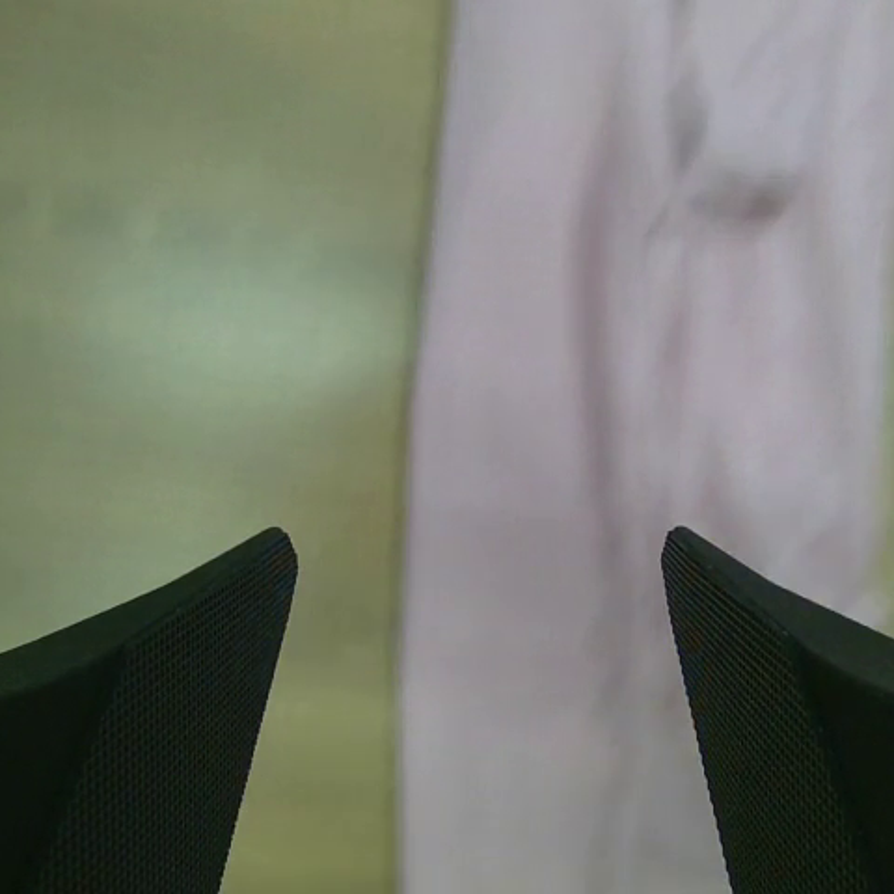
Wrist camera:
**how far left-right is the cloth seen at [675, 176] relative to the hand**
3.1 inches right to line up with the cloth seen at [675, 176].

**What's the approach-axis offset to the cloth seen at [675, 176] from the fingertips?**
7.9 inches from the fingertips.

